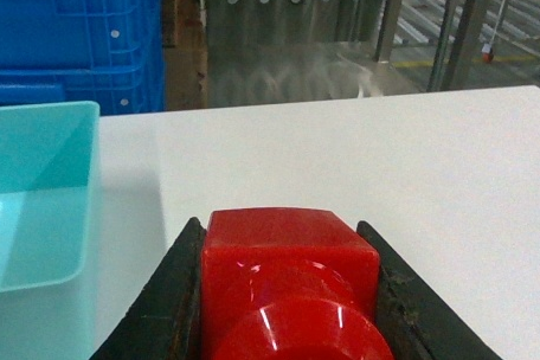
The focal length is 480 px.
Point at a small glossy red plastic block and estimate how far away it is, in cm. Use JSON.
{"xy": [290, 277], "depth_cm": 7.7}
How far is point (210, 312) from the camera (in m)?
0.081
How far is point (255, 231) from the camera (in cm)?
9.0
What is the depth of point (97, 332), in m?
0.365
